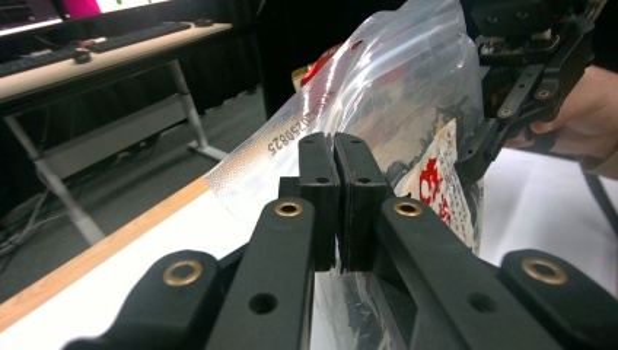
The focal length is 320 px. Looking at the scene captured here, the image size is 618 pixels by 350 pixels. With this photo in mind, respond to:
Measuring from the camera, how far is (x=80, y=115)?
5.684 ft

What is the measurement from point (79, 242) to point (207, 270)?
177.3 cm

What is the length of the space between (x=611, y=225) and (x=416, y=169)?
1.221 feet

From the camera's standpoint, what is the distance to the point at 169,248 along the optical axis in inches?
16.54

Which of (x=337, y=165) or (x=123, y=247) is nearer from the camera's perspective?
(x=337, y=165)

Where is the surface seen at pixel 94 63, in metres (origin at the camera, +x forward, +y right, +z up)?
(1.107, -0.755, 0.392)

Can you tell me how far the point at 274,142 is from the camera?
0.164m

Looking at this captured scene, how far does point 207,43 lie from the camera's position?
1342 mm

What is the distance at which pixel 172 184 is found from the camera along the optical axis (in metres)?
1.779

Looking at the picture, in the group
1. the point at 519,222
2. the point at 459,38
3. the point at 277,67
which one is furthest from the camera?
the point at 277,67

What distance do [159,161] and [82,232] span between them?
25.82 inches

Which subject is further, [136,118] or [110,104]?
[110,104]

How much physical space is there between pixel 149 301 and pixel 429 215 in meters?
0.061

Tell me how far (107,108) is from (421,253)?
218.7 cm

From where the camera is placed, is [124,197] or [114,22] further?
[124,197]

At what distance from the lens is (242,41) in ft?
8.481

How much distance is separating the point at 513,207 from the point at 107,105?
6.847ft

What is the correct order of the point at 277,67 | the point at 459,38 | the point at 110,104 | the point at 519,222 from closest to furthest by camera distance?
the point at 459,38 < the point at 519,222 < the point at 277,67 < the point at 110,104

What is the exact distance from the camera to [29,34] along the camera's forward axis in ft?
4.093

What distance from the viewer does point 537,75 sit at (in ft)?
0.637

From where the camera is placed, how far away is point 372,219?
87mm

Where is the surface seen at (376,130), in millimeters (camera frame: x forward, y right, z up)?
(138, 30, 19)

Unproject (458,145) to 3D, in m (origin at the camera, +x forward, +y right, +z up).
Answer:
(0.185, 0.089, 0.017)
